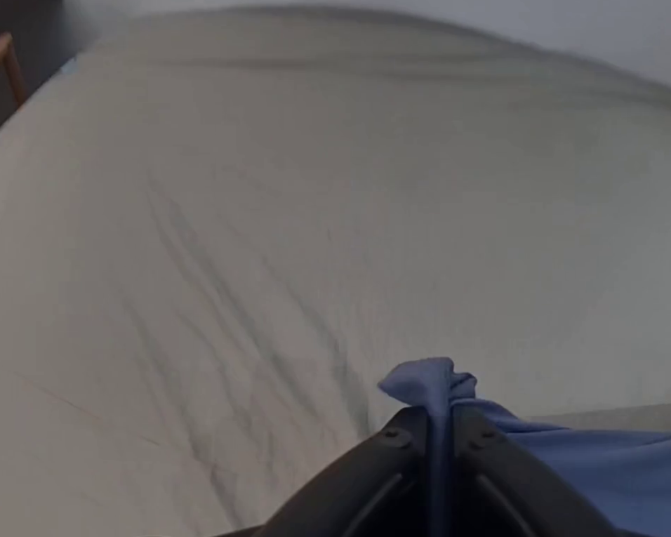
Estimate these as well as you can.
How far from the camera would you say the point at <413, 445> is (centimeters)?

Maybe 8.9 cm.

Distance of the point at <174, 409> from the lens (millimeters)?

Roughly 330 mm from the viewpoint.

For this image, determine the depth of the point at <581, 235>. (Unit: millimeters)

Maybe 448 mm.

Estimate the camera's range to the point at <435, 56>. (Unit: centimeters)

Maybe 74.7 cm.

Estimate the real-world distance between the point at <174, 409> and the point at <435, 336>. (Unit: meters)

They're about 0.251 m apart.

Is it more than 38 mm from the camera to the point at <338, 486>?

Yes

